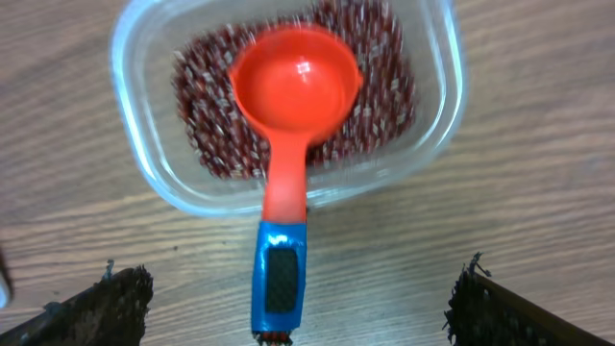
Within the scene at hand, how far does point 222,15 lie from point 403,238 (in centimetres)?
18.1

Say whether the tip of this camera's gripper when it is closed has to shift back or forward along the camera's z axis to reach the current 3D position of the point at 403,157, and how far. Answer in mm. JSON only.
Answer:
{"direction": "forward", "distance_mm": 50}

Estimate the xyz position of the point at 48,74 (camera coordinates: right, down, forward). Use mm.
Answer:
(-190, -72, 229)

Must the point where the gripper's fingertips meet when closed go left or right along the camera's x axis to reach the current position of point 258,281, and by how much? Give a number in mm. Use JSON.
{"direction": "left", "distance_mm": 19}

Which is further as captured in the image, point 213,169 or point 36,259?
point 36,259

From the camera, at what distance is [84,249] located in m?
0.24

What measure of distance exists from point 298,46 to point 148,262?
192 millimetres

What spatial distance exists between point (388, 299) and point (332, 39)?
17.8 centimetres

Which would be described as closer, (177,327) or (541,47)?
(541,47)

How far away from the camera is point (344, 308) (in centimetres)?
22.7

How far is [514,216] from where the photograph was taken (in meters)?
0.21

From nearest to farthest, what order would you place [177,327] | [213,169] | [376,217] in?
[213,169] → [376,217] → [177,327]

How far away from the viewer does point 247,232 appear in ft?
0.75

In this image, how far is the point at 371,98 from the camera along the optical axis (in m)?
0.18

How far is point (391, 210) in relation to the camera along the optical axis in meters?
0.22

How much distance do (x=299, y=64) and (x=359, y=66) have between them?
0.114ft

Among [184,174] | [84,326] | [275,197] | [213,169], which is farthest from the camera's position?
[213,169]

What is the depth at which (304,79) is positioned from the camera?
17.5cm

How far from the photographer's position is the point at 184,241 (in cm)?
23.2

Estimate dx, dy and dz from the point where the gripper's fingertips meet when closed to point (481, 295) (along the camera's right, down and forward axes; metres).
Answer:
(0.047, -0.002, -0.012)

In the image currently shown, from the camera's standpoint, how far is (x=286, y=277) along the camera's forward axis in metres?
0.13

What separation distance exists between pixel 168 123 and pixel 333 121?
0.293ft

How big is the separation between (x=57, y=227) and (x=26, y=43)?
0.454ft

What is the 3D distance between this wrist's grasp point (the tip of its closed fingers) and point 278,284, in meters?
0.04

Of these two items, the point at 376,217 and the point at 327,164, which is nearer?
the point at 327,164

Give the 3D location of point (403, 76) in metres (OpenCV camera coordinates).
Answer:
(0.054, -0.053, 0.173)

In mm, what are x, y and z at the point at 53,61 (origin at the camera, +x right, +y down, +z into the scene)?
(-185, -81, 228)
